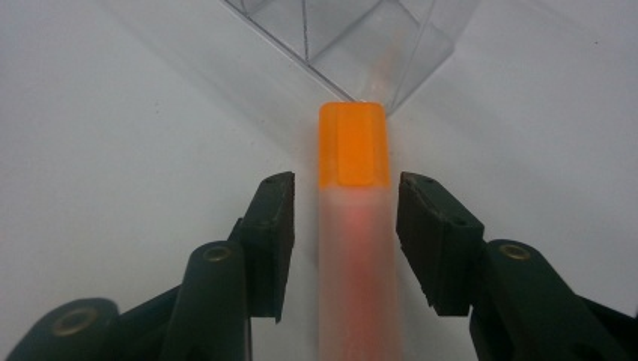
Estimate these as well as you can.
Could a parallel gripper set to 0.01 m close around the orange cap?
No

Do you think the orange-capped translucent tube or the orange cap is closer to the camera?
Out of the orange-capped translucent tube and the orange cap, closest to the camera is the orange-capped translucent tube.

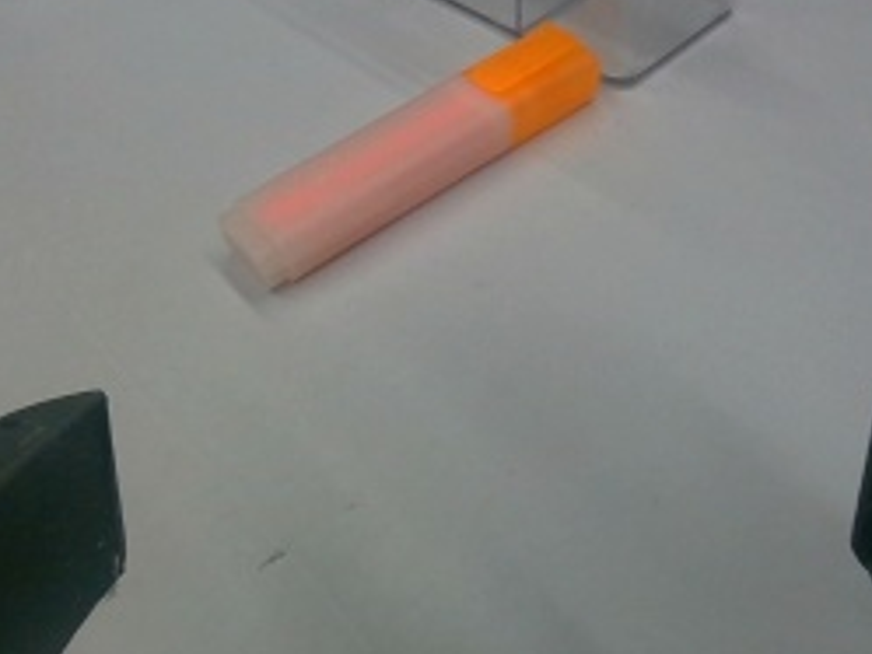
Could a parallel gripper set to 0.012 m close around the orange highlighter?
No

